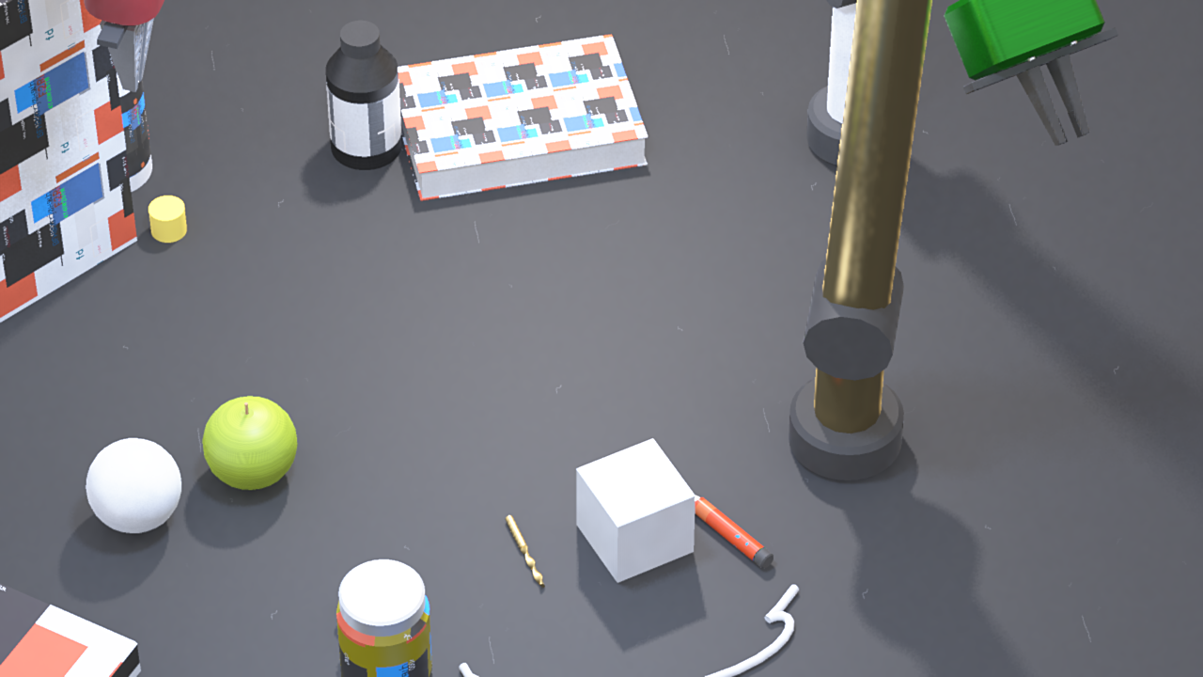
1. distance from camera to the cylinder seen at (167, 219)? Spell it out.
two hundred eighty-five centimetres
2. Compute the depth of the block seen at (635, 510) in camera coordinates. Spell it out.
two hundred sixty centimetres
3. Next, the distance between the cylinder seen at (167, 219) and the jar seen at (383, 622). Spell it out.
fifty-five centimetres
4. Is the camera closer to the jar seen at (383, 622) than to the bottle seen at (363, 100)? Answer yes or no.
yes
